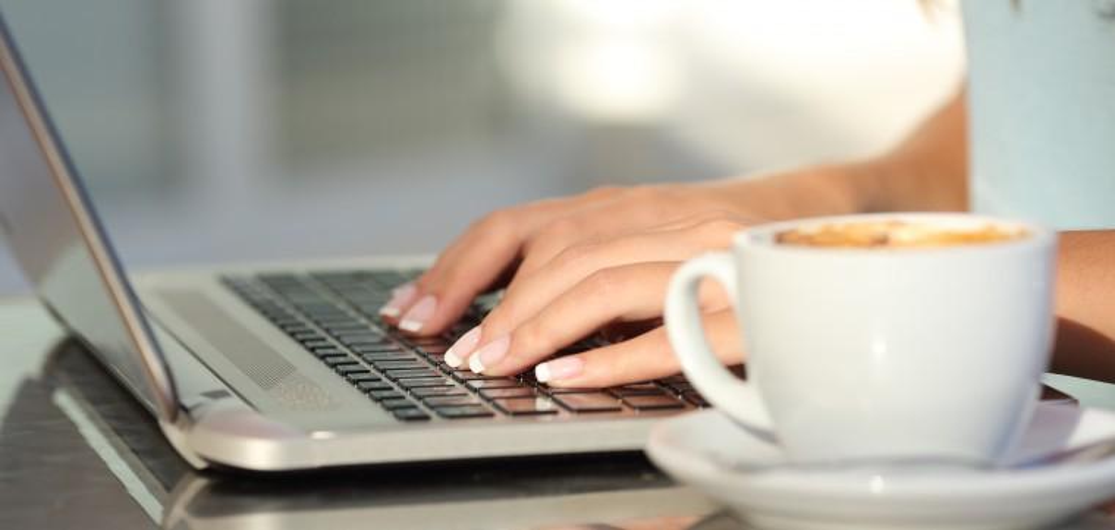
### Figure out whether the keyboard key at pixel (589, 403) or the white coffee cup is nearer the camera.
white coffee cup

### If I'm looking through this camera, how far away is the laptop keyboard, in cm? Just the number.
101.3

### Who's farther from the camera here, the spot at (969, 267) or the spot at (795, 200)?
spot at (795, 200)

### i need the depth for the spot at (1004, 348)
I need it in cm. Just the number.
77.9

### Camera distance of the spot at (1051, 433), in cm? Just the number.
83.1

